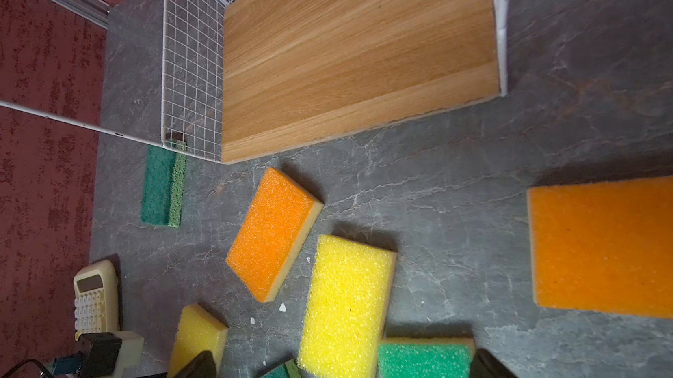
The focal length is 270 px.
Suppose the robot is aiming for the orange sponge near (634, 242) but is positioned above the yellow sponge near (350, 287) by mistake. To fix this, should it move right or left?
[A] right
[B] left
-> A
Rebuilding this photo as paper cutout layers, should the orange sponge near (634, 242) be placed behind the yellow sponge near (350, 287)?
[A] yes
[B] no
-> B
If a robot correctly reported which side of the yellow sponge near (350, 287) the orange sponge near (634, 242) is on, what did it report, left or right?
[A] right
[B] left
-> A
